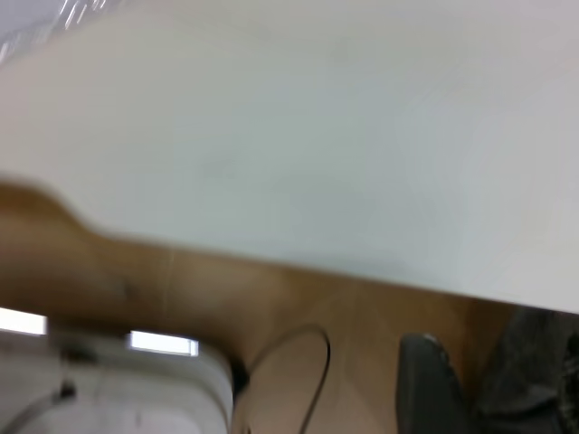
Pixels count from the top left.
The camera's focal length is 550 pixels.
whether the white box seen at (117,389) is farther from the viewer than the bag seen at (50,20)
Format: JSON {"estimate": true}
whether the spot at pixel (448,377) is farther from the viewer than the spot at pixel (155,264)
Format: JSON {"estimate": false}
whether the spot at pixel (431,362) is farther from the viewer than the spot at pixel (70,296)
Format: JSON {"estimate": false}
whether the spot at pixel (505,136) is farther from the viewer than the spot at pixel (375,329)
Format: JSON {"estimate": false}
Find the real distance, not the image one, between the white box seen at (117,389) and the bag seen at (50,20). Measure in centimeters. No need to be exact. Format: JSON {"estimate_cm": 48}
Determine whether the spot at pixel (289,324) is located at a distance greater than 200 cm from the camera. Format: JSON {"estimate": false}
